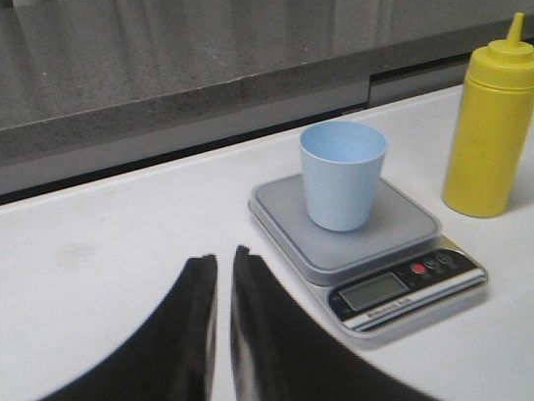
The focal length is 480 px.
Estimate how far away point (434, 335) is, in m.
0.388
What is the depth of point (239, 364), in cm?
10.0
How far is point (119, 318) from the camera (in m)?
0.427
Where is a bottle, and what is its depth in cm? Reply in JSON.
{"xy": [498, 94], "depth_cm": 43.9}
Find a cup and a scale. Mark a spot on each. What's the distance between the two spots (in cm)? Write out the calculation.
Cup: pixel (343, 153), depth ≈ 45.2 cm
Scale: pixel (389, 274), depth ≈ 41.9 cm
Difference in the image plane ≈ 11.1 cm
Depth difference = 45.2 - 41.9 = 3.3 cm
Distance = √(difference in the image plane² + depth difference²) = √(11.1² + 3.3²) = 11.6 cm
